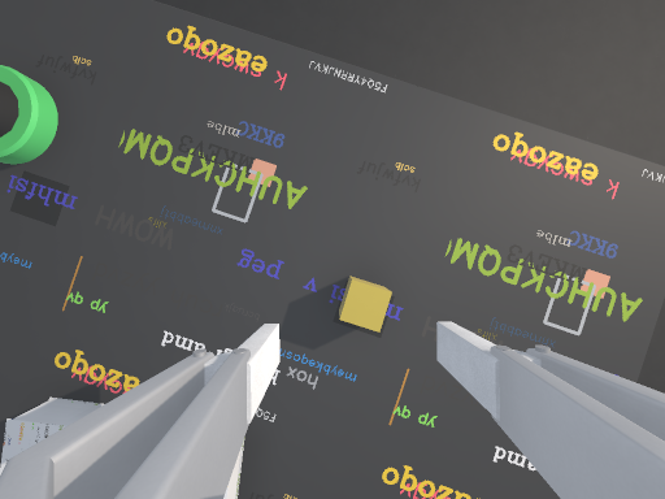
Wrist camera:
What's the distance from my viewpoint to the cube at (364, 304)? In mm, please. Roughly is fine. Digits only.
218
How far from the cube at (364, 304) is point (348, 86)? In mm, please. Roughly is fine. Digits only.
214
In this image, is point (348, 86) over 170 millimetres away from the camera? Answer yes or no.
yes
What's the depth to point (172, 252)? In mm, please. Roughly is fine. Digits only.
257
